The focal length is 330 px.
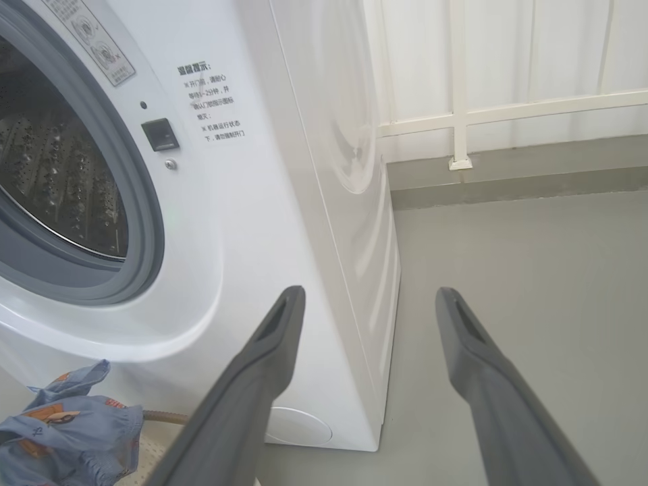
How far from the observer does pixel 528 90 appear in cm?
98.1

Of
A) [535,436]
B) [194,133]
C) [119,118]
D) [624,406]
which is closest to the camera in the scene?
[535,436]

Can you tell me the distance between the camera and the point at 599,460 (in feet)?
1.205

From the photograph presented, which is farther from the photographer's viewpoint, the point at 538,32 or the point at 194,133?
the point at 538,32

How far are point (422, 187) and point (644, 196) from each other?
61.8 centimetres

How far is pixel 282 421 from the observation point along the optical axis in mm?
443

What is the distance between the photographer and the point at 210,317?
1.146 ft

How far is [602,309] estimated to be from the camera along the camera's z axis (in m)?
0.560

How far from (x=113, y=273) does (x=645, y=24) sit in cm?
133.4

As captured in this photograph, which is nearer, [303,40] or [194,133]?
[194,133]

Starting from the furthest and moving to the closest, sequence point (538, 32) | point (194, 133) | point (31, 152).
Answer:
point (538, 32) > point (31, 152) > point (194, 133)

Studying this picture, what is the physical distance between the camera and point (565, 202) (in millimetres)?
892

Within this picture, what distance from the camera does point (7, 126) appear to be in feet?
1.753

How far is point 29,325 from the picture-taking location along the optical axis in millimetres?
475

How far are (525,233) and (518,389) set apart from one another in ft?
2.958

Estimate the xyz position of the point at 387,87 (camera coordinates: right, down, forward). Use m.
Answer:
(0.204, -0.502, 1.092)

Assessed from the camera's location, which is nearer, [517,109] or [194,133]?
[194,133]

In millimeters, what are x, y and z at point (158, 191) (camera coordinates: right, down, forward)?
(-141, -44, 304)

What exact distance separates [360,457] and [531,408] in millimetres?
495

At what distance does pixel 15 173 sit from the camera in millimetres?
523

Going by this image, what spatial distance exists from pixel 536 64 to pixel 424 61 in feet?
1.078

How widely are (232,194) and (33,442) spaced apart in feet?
1.048

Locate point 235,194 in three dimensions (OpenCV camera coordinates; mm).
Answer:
(-66, -36, 261)
